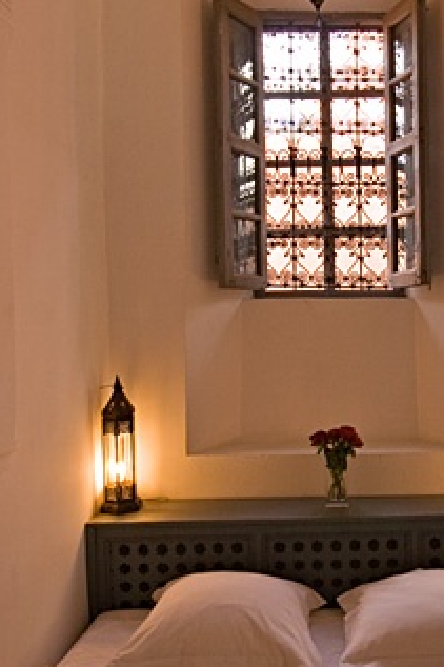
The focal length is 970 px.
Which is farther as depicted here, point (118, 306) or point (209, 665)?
point (118, 306)

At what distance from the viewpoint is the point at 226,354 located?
4.52 meters

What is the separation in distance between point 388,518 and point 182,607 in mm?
890

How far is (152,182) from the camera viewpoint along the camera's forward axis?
4.07 metres

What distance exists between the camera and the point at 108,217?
410 centimetres

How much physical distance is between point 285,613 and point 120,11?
8.01 feet

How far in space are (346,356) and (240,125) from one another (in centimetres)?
120

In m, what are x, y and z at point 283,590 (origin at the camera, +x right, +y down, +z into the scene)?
(0.21, 0.87, 3.44)

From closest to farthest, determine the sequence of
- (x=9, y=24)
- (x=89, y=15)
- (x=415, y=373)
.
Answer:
(x=9, y=24)
(x=89, y=15)
(x=415, y=373)

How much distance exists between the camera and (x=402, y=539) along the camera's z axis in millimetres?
3719

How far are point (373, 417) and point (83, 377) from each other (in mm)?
1479

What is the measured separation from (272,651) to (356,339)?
1811 mm

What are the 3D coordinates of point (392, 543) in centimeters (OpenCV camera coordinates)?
(65, 78, 373)

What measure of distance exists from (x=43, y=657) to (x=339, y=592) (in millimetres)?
1110

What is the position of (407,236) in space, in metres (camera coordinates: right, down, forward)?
(0.86, -0.45, 4.43)

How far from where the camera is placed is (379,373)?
15.0 ft

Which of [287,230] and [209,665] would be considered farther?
[287,230]

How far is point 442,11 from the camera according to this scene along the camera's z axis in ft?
13.6

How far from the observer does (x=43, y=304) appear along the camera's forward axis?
3.28m

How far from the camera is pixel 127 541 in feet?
12.5

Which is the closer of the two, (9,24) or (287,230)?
(9,24)

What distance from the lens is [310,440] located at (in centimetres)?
423

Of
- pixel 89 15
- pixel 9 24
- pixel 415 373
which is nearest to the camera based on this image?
pixel 9 24
